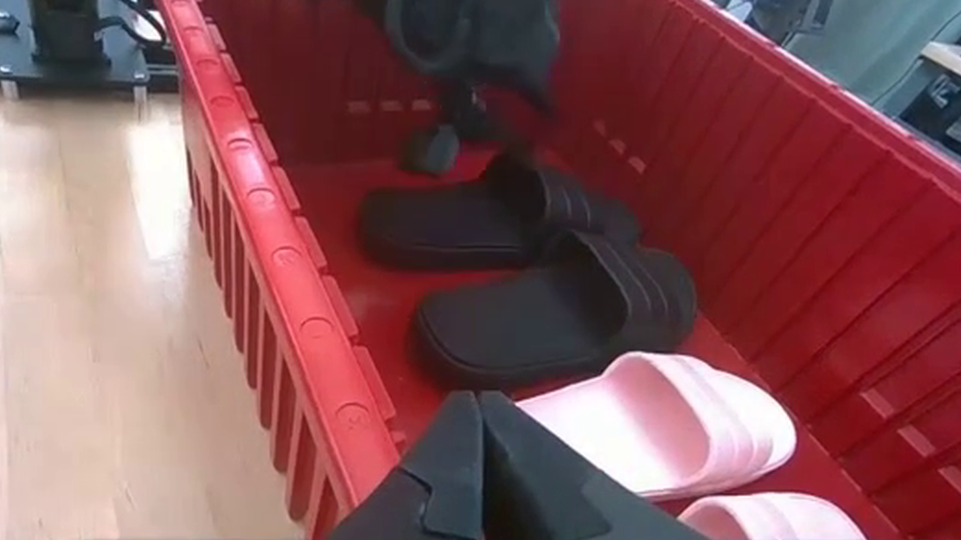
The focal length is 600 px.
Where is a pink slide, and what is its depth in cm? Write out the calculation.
Position in the image: (668, 420)
Opposite edges: (572, 384), (770, 471)
Size in pixels = √((770 − 572)² + (471 − 384)²) = 216 px
Physical size ≈ 14.8 cm
Depth = focal length × physical size ÷ size in pixels = 600 × 14.8 ÷ 216 = 41.1 cm
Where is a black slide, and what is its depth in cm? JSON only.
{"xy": [531, 328], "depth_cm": 44.4}
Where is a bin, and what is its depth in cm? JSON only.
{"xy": [839, 235], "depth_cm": 43.6}
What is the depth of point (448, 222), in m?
0.508
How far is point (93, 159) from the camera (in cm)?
51.0
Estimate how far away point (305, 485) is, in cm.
30.4
